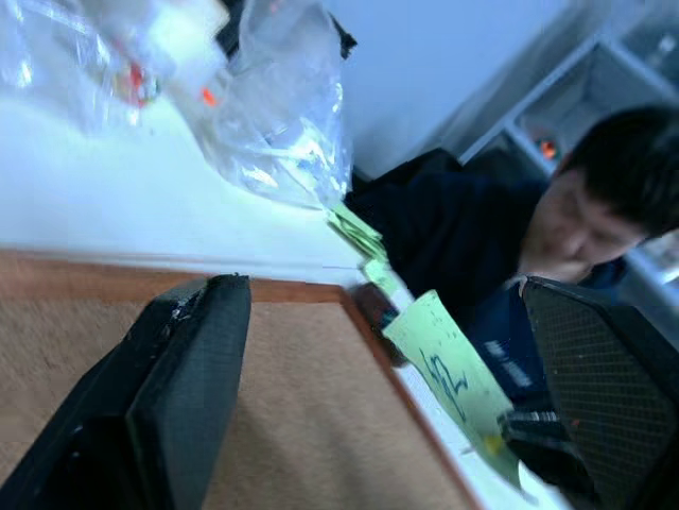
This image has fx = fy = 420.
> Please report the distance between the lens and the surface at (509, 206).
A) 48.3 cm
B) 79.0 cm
B
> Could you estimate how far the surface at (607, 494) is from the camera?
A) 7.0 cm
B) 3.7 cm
A
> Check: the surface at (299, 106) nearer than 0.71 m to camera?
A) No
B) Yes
B
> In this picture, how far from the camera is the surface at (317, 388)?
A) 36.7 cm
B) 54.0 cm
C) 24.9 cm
C
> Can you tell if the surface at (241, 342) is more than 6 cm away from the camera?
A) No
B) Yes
B
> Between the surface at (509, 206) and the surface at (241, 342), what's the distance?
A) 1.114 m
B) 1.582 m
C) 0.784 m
C
